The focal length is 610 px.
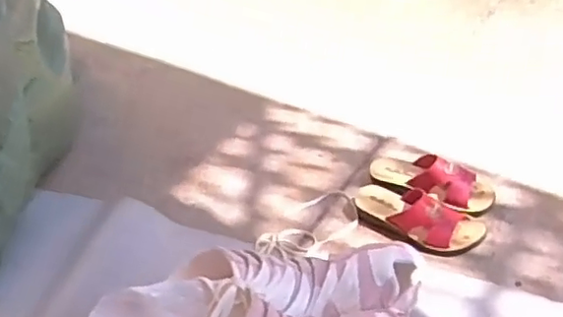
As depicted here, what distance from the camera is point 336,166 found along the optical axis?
118.8 centimetres

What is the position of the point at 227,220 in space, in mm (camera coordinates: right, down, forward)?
(-96, 112, 1122)

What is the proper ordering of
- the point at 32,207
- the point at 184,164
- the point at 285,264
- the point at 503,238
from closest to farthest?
1. the point at 285,264
2. the point at 503,238
3. the point at 32,207
4. the point at 184,164

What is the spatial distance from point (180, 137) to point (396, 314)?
710mm

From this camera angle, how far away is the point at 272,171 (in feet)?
3.965

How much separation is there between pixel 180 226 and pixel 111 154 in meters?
0.253

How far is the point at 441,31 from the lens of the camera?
1.698 meters

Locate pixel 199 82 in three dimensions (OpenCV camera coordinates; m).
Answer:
(-0.196, -0.184, 1.496)

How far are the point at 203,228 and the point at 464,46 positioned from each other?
3.177ft

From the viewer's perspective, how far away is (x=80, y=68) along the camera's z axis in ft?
5.139

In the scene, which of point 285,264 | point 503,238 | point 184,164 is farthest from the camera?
point 184,164

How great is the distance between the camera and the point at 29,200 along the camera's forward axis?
3.779 feet

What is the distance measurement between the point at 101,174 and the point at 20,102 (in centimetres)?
19.8

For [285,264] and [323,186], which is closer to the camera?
[285,264]

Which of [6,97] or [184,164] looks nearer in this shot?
[6,97]

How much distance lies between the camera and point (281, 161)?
122.4 centimetres

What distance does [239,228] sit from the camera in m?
1.107

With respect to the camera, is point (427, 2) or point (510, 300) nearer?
point (510, 300)

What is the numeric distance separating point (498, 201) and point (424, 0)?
0.846 meters

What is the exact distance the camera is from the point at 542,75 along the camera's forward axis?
159.1cm

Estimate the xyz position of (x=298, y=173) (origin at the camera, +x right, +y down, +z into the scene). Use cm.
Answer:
(3.5, 3.0, 119.5)

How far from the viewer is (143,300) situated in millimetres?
738

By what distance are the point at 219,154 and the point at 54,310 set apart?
1.411 feet
